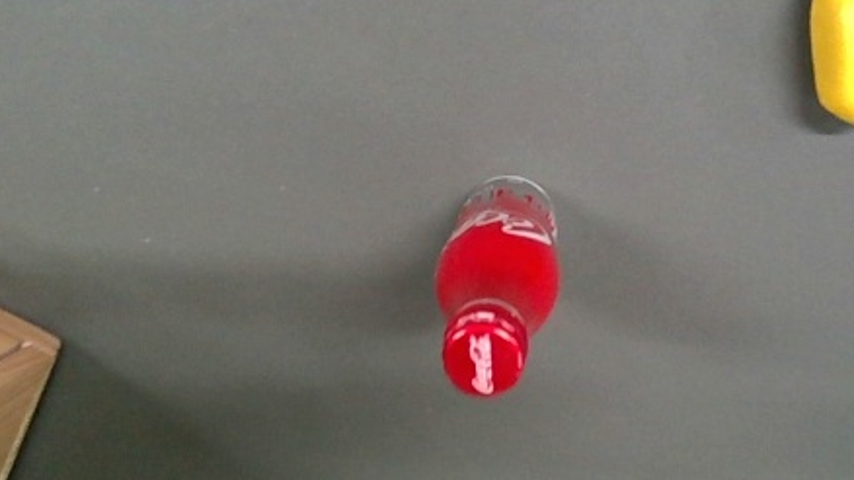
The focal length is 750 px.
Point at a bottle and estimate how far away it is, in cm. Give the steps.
Pixel: (500, 260)
Edges: (437, 285), (558, 285)
Size in pixels = 558 - 437 = 121 px
True size ≈ 4.9 cm
Depth = focal length × true size / size in pixels = 750 × 4.9 / 121 = 30.4 cm
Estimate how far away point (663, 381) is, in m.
0.439
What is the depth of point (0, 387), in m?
0.386
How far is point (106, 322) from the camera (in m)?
0.436
